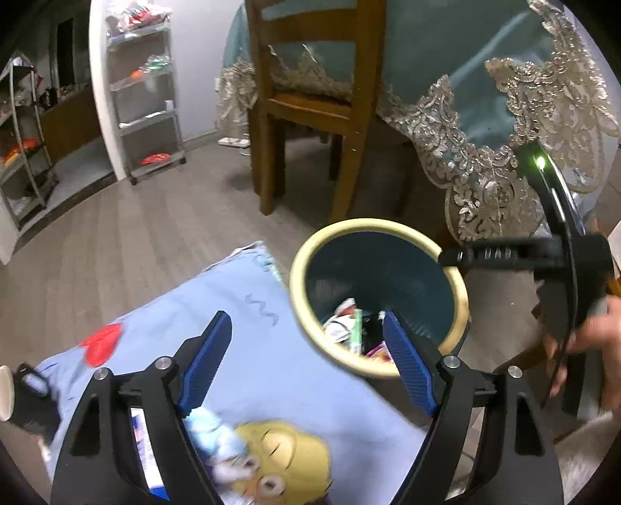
Along the viewing direction, how far away is the wooden chair near (310, 105)? Measure in inches. Tell me briefly.
Answer: Maybe 18.6 in.
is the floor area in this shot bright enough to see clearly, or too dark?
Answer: bright enough
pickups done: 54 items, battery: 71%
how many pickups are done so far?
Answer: 54 items have been picked up so far.
What's the depth to the blue cartoon cloth near (271, 369)? Measure in inches. Tell me briefly.
Answer: Roughly 9.8 in.
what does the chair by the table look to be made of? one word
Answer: wood
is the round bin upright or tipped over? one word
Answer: upright
Range to the point at (446, 162)? Measure in inches. Tell me briefly.
Answer: 12.7 in from the camera.
